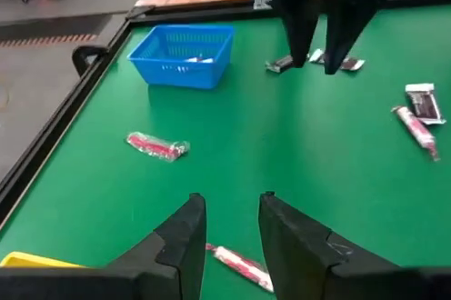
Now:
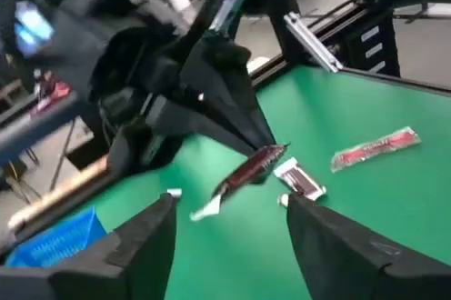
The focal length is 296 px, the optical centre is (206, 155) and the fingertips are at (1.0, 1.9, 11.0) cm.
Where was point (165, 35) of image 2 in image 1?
out of view
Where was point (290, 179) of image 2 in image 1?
[417, 98]
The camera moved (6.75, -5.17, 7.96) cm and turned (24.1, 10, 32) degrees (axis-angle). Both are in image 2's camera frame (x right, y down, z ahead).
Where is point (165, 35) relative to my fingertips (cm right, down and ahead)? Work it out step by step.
Same point in image 1: out of view, so can't triangulate
Depth ≈ 18.0 cm
Right of the camera = (x - centre x) × depth / focal length = (165 - 206) × 18.0 / 296 = -2.5 cm
Down from the camera = (y - centre y) × depth / focal length = (35 - 155) × 18.0 / 296 = -7.3 cm
From the fingertips = (right, down, depth) - fingertips = (-2.5, -7.3, 18.0) - (1.0, 1.9, 11.0) = (-3.5, -9.2, 7.0) cm
Between the fingers? no
